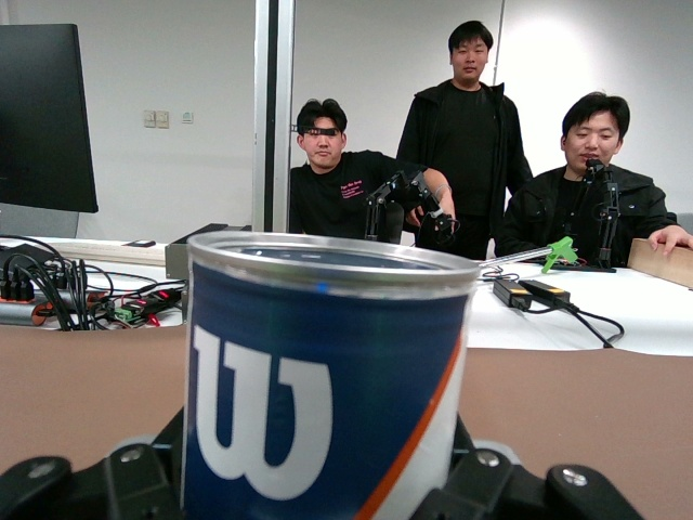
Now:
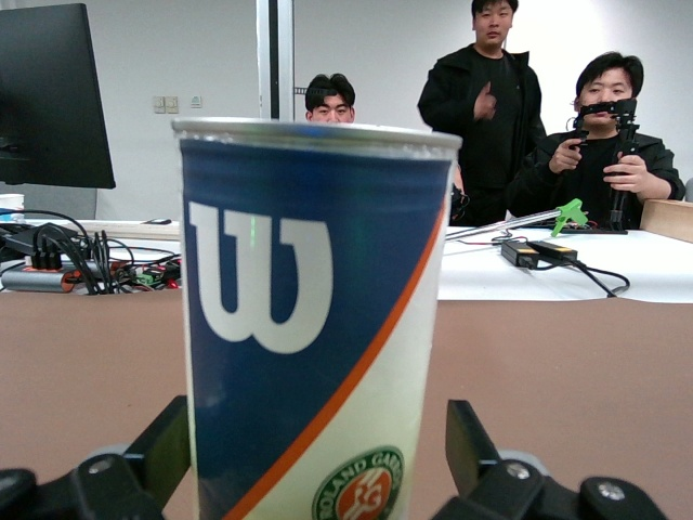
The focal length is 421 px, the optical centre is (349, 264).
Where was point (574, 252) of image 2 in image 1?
[567, 294]
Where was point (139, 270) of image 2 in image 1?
[117, 303]
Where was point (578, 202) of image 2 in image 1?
[569, 240]
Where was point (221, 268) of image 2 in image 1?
moved
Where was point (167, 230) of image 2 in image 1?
[150, 254]
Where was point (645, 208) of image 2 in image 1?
[632, 246]
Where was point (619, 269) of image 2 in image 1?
[612, 313]
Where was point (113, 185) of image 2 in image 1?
[95, 209]
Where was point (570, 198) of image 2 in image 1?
[560, 236]
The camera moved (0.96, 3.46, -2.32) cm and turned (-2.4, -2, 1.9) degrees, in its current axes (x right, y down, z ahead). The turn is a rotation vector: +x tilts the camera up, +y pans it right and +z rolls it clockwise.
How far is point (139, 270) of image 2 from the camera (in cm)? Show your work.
In image 1: (117, 303)
Lens distortion: small
Corrected for the turn = (117, 303) rotated by (2.4, 2, -1.9) degrees = (138, 292)
Shift in y = 292 - 270 = 22 px
Pixels from centre = 292 - 264 = 28 px
Depth = (focal length * move down - pixels from centre * move ahead) / shift = (421 * 3.46 - 28 * (-2.32)) / 22 = (1456.66 - (-64.96)) / 22 = 1521.62 / 22 = 69.2 cm
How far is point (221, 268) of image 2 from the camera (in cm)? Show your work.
In image 1: it moved, so can't triangulate
Depth: about 8.9 cm
